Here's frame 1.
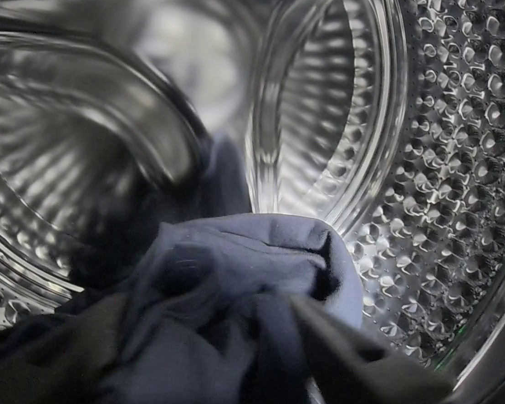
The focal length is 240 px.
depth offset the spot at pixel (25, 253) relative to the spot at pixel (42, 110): 31 millimetres
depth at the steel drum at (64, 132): 131 millimetres
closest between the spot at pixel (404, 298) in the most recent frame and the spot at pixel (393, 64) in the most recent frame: the spot at pixel (404, 298) in the most recent frame
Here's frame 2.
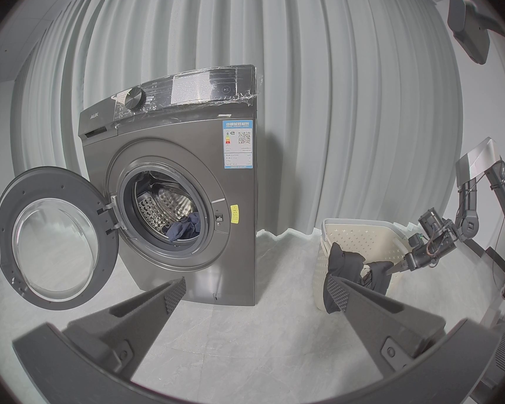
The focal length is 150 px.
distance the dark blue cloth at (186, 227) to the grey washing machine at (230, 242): 245 millimetres
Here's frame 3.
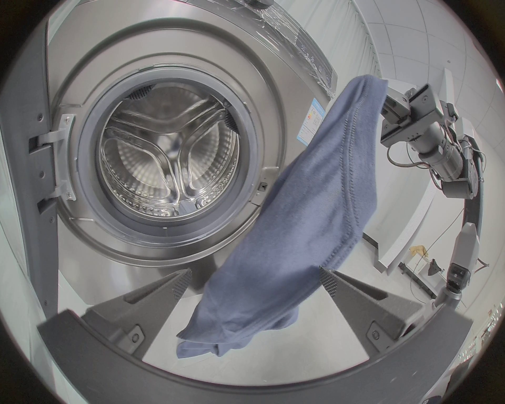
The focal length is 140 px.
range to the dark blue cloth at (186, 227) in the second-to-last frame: 582 millimetres
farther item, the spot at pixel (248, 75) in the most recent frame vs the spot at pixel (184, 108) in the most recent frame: the spot at pixel (184, 108) in the most recent frame
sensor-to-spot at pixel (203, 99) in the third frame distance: 385 millimetres
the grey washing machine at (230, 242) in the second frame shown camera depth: 444 millimetres
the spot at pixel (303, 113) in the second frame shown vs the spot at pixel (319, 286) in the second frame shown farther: the spot at pixel (303, 113) in the second frame shown
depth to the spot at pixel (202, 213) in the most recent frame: 338 millimetres
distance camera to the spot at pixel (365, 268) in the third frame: 1099 millimetres
